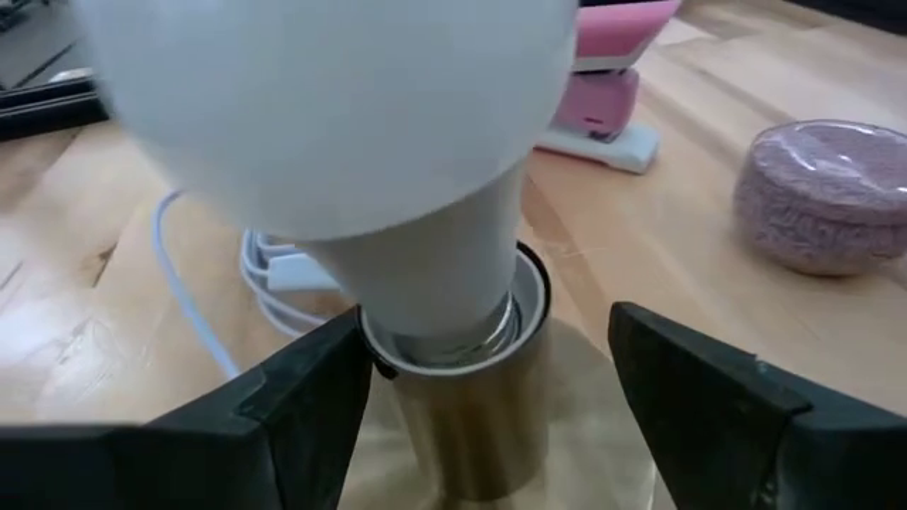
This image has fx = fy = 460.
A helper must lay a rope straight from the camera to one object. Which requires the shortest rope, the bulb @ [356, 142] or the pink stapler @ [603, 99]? the bulb
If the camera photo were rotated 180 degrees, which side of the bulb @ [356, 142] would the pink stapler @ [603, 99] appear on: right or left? left
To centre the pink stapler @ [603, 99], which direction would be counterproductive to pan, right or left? left
